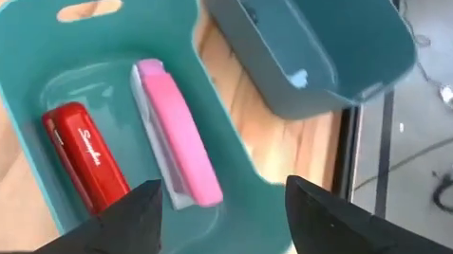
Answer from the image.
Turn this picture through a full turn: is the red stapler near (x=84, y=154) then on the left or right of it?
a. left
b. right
a
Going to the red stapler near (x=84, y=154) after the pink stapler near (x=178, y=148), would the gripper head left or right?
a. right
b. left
b
